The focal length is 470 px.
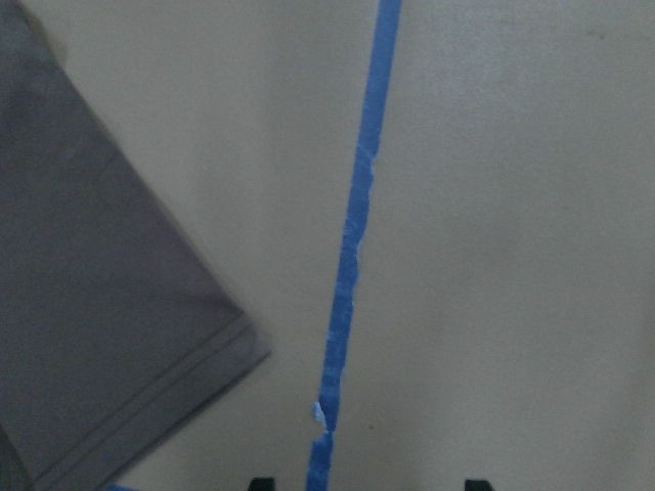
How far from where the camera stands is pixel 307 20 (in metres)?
0.221

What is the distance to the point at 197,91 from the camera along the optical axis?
227 mm

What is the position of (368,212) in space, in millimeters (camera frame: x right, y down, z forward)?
(18, -15, 217)

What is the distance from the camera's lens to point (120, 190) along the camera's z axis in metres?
0.230

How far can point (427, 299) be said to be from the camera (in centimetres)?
21.4

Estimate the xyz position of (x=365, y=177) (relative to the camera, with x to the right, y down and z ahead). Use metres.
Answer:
(0.017, -0.031, 0.218)

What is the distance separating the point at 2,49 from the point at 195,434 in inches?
8.44

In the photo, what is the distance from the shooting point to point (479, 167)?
0.212 meters

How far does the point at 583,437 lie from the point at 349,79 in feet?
0.627

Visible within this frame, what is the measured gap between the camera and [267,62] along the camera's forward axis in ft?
0.732

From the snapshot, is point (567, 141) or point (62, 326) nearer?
point (567, 141)

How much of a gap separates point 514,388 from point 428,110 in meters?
0.130

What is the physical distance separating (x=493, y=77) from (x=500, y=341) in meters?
0.118

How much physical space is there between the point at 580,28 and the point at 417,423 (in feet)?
0.627

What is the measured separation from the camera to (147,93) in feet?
0.752

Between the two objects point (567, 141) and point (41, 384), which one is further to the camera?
point (41, 384)

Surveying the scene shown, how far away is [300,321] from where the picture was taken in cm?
22.0

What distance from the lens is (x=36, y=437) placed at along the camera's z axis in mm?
233

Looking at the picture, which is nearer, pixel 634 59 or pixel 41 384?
pixel 634 59

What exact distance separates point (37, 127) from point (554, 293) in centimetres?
25.8

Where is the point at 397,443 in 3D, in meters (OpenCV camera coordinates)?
(0.031, 0.091, 0.215)
